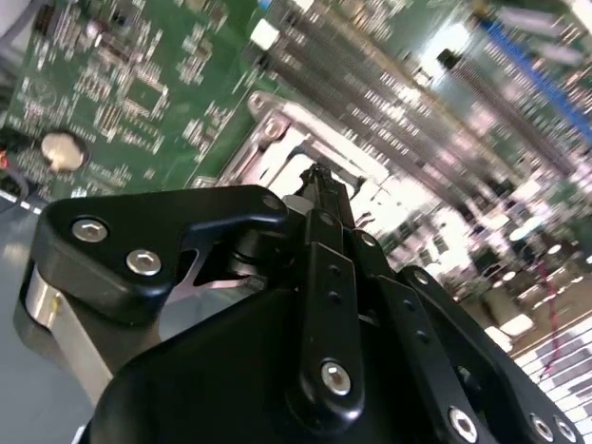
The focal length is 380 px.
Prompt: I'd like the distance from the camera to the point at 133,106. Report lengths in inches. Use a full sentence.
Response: The point at 133,106 appears at a camera distance of 7.1 inches.

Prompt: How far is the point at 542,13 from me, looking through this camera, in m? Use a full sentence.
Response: From the lens, the point at 542,13 is about 0.108 metres away.

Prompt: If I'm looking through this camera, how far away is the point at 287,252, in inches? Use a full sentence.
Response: Looking through the camera, the point at 287,252 is about 4.5 inches away.

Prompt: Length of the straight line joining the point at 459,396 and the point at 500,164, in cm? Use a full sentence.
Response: In the real scene, the point at 459,396 and the point at 500,164 are separated by 15.8 centimetres, point to point.

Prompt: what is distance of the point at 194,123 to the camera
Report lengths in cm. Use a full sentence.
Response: The depth of the point at 194,123 is 18.6 centimetres.

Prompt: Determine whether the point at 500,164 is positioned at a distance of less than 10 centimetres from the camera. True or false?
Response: False.

